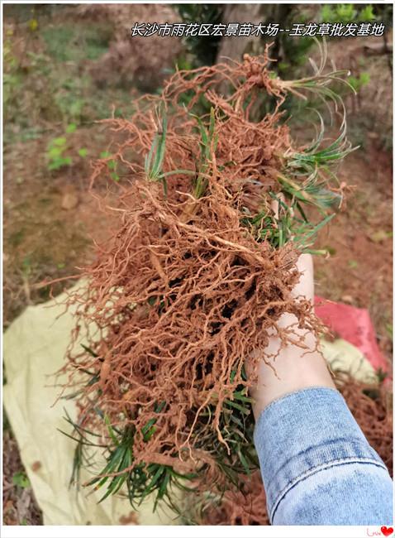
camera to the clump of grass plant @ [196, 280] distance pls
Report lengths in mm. 446 millimetres
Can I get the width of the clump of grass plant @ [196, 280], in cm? 16 centimetres
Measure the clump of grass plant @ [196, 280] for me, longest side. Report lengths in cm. 34 centimetres
